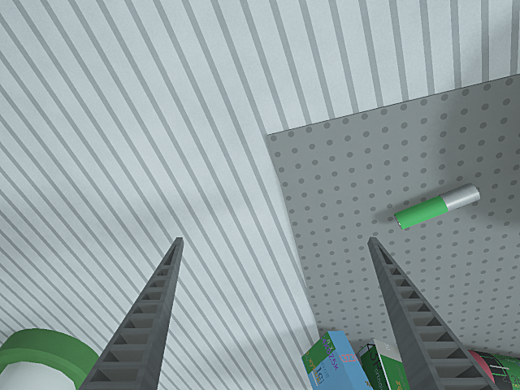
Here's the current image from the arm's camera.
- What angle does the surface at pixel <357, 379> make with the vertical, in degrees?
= 0
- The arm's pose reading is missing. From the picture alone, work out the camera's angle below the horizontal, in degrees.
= 61
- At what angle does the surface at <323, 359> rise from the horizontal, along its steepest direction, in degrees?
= 69
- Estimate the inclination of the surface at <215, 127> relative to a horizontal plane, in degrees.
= 0
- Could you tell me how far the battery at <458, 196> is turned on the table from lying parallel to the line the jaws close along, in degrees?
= 31
